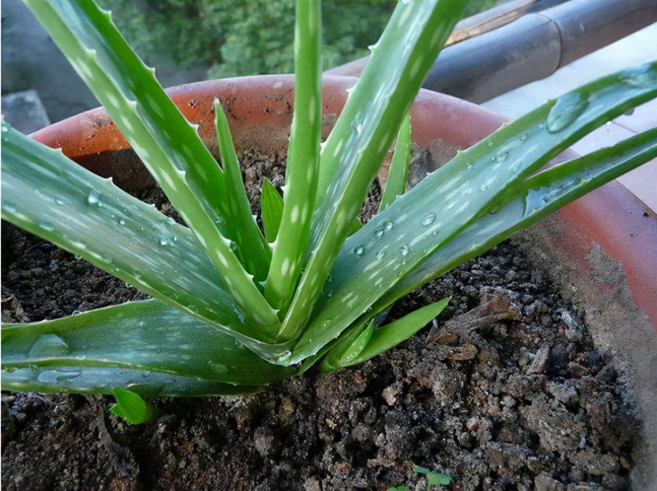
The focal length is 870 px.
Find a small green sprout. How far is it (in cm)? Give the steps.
Position in the image: (133, 408)
Endpoints: (112, 392), (156, 418)
Span in pixels = sqrt((156 - 112)**2 + (418 - 392)**2) = 51 px
Real span ~ 2.5 cm
Depth = focal length * real span / span in pixels = 870 * 2.5 / 51 = 42.6 cm
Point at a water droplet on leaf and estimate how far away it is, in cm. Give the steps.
Position in the image: (49, 347)
Endpoints: (30, 350), (68, 345)
Span in pixels = sqrt((68 - 30)**2 + (350 - 345)**2) = 38 px
Real span ~ 1.8 cm
Depth = focal length * real span / span in pixels = 870 * 1.8 / 38 = 41.2 cm
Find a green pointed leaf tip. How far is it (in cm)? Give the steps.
Position in the image: (240, 204)
Endpoints: (214, 100), (260, 280)
Span in pixels = sqrt((260 - 214)**2 + (280 - 100)**2) = 186 px
Real span ~ 9.0 cm
Depth = focal length * real span / span in pixels = 870 * 9.0 / 186 = 42.1 cm
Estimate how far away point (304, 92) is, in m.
0.332
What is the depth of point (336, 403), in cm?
48.0
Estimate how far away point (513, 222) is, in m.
0.413
